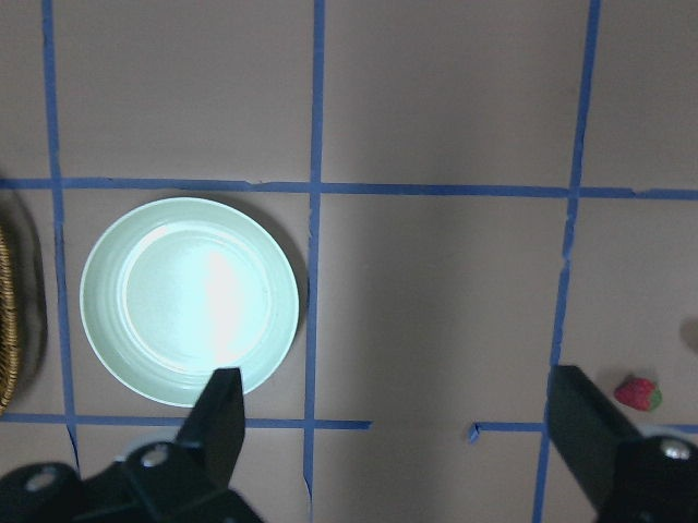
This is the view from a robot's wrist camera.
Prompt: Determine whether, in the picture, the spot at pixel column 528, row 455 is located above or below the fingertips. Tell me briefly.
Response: In the picture, the spot at pixel column 528, row 455 is below the fingertips.

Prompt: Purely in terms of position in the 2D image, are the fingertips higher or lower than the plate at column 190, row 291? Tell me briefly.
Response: The fingertips are lower in the 2D image.

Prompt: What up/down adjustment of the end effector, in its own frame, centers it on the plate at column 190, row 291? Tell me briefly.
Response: Move the gripper 0.055 m down.

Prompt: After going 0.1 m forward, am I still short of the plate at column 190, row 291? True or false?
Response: true

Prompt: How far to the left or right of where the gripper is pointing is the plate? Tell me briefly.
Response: About 0.174 m to the left.

